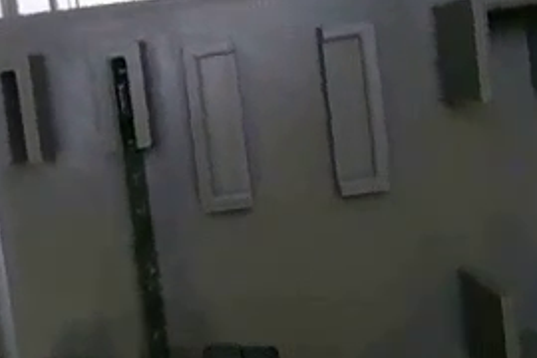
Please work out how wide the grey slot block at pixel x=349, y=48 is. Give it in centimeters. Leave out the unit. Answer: 1.9
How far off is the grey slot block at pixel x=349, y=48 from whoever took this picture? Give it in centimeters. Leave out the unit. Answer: 26.5
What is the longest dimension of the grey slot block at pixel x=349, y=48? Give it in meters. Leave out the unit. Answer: 0.057
